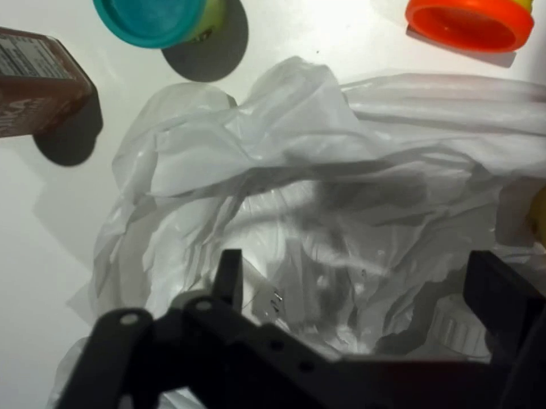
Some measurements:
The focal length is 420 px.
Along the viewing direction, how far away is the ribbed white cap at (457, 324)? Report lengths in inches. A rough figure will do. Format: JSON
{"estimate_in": 9}

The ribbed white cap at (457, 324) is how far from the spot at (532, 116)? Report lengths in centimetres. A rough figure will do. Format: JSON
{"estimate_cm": 11}

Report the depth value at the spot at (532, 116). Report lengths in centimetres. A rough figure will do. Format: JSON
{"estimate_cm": 17}

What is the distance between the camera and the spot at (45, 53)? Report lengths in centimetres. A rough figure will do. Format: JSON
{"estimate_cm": 22}

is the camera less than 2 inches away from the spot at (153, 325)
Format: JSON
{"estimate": false}

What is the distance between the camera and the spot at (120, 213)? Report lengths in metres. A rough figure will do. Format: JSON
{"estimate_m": 0.21}

